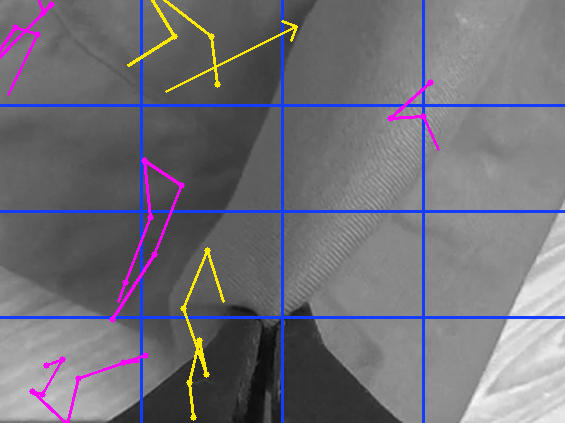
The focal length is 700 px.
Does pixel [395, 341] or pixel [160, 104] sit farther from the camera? pixel [395, 341]
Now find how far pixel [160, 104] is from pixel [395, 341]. 4.9 in
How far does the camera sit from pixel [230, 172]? 8.9 in
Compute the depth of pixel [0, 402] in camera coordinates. 8.4 in
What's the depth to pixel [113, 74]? 8.5 in
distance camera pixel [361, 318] 10.2 in
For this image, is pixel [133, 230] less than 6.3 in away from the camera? nope
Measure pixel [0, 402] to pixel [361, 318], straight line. 4.9 in
